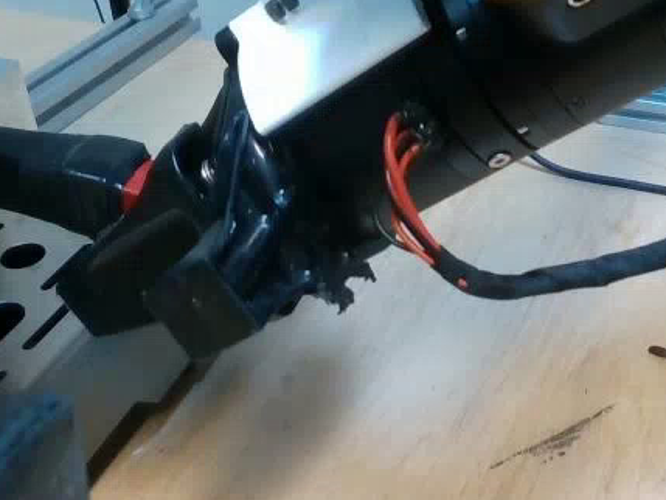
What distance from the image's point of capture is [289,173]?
24.1cm

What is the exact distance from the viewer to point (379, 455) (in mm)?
385

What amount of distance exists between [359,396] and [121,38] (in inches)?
15.26

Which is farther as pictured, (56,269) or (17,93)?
(17,93)

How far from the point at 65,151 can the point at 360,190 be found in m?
0.09

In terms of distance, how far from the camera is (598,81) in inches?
8.63

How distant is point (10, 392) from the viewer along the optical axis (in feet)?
1.13

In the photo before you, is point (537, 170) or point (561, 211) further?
point (537, 170)

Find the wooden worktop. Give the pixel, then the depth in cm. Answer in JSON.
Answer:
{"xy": [466, 392], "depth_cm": 41.2}

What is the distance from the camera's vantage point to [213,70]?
695 millimetres

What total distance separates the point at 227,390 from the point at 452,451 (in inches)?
4.08

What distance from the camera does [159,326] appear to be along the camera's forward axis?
0.39 meters

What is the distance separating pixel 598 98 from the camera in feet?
0.74

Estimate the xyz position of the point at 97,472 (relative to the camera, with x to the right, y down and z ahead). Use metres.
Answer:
(-0.095, 0.090, 0.384)

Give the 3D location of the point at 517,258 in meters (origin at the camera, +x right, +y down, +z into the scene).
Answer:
(0.097, 0.004, 0.490)

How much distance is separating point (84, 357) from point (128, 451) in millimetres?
55

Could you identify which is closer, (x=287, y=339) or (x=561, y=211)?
(x=287, y=339)

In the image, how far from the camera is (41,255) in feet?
1.37
